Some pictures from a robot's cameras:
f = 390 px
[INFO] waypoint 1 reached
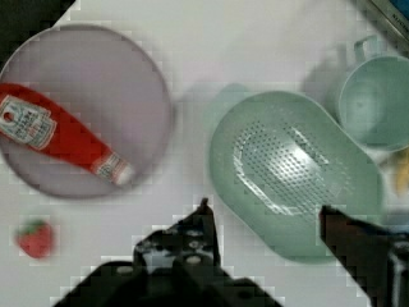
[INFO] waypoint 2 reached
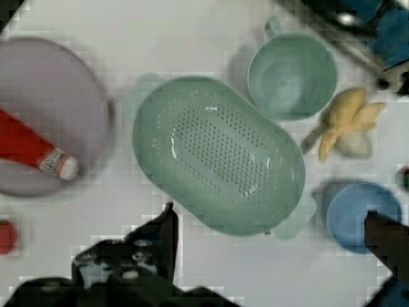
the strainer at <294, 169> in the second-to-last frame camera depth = 55.9 centimeters
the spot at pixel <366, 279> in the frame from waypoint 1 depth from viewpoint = 14.6 centimeters
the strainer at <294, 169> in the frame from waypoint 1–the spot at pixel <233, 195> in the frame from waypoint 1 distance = 9.4 centimeters
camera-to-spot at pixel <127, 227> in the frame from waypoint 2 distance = 61.2 centimeters
